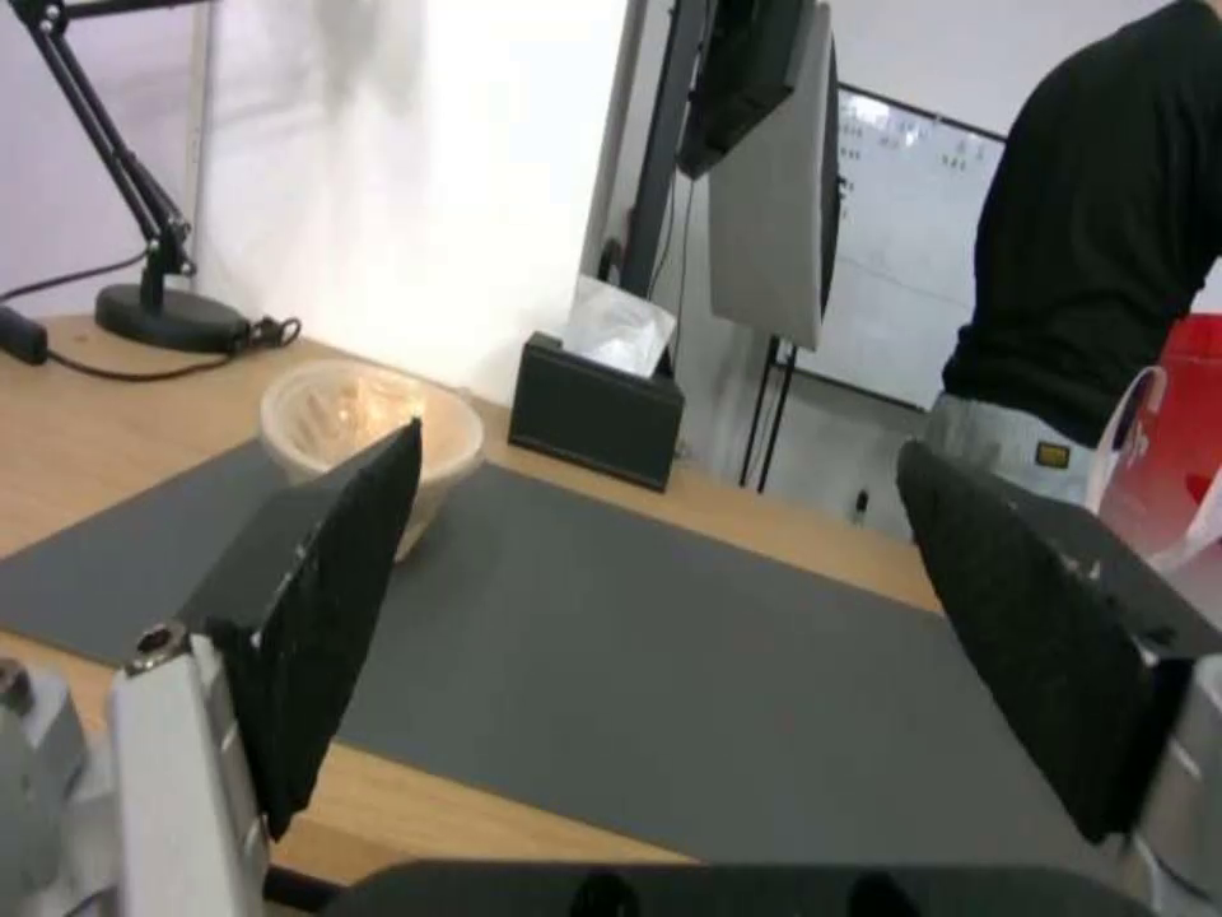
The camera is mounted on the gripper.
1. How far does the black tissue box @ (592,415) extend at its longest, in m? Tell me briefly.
It comes to about 0.191 m.
